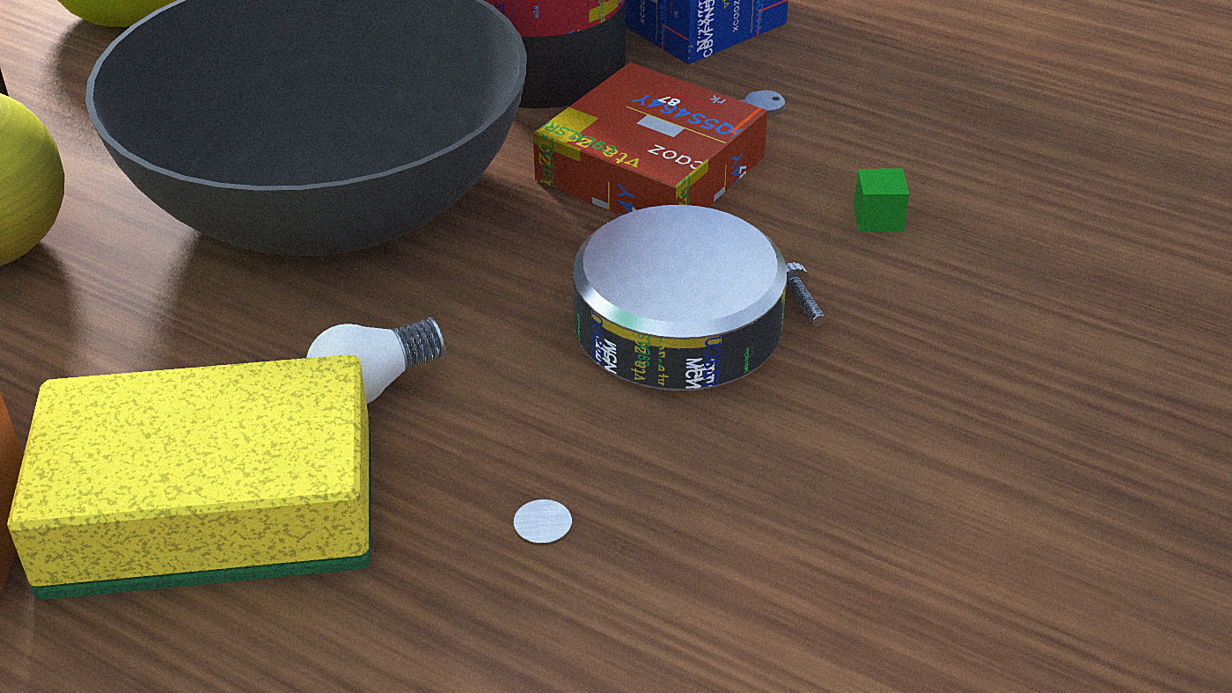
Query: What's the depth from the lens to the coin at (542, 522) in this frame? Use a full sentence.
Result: The depth of the coin at (542, 522) is 54.0 cm.
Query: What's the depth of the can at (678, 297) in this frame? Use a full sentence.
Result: The depth of the can at (678, 297) is 58.4 cm.
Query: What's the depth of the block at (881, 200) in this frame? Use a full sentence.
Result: The depth of the block at (881, 200) is 66.5 cm.
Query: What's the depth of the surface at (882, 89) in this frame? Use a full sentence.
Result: The depth of the surface at (882, 89) is 76.9 cm.
